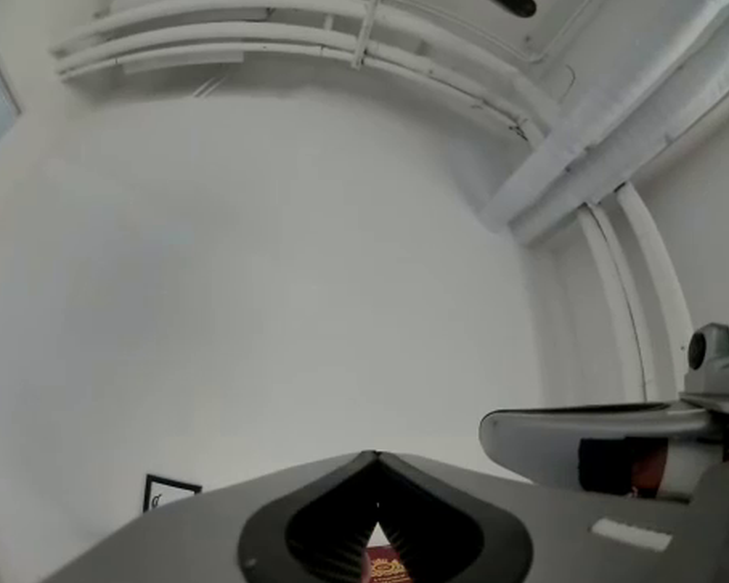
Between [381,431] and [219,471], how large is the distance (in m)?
0.44

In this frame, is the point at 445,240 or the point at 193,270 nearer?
the point at 193,270

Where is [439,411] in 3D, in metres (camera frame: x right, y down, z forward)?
(0.226, 0.358, 0.647)

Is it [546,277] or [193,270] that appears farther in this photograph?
[546,277]

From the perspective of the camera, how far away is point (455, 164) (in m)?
1.25

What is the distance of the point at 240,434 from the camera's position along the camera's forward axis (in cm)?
50.3

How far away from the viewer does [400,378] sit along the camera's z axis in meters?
0.67

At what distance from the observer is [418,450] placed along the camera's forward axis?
582 millimetres

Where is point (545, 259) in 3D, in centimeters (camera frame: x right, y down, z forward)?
(97.1, -20.5, 113.8)

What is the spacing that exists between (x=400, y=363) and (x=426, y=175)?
0.91 metres

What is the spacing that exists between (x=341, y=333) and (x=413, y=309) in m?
0.26

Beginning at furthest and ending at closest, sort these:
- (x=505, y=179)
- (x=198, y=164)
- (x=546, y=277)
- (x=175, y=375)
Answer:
1. (x=505, y=179)
2. (x=546, y=277)
3. (x=198, y=164)
4. (x=175, y=375)

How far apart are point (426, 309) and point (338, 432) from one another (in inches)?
18.76

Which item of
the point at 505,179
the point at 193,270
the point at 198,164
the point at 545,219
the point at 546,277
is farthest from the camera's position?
the point at 505,179

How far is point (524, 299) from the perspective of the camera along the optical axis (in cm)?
94.9

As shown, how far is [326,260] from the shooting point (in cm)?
77.7

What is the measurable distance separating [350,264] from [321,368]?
348 millimetres

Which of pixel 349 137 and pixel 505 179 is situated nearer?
pixel 349 137

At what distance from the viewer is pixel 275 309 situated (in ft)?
2.20

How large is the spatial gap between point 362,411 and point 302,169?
91.9 cm

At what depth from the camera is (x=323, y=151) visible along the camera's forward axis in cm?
101.9

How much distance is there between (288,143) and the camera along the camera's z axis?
997 millimetres

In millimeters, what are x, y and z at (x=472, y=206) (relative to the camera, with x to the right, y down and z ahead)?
(522, -429, 1118)
